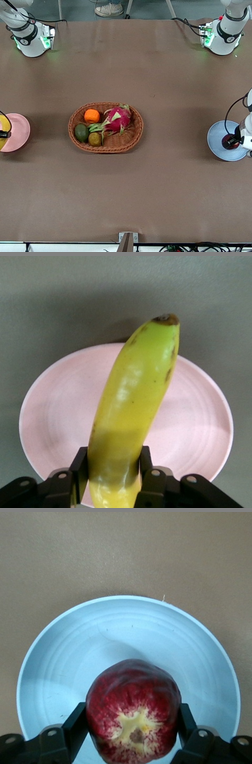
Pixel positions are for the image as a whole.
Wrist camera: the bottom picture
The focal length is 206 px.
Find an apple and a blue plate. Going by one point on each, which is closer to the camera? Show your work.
Apple: at (134, 711), depth: about 11.7 cm
Blue plate: at (81, 650), depth: about 19.2 cm
Compare the depths: 11.7 < 19.2
Answer: apple
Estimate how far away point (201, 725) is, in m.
0.194
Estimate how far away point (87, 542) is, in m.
0.185
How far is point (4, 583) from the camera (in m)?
0.193
